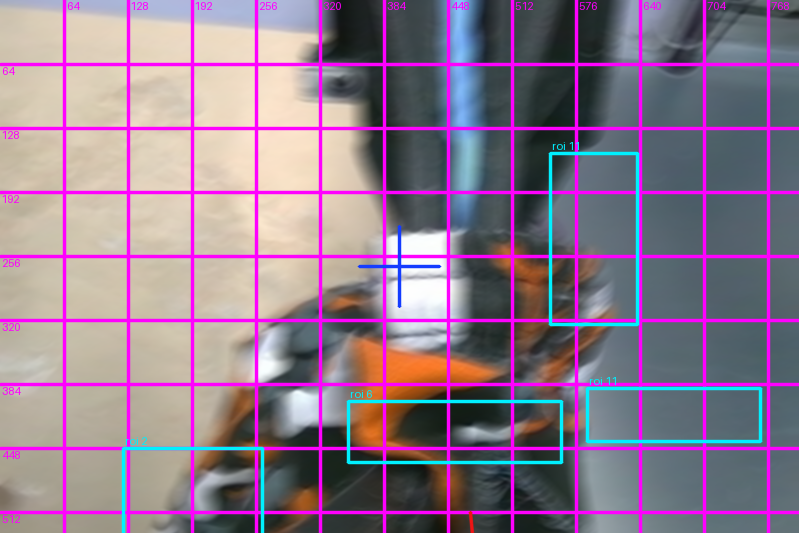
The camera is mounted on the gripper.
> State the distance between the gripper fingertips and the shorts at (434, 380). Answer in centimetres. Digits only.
2.9
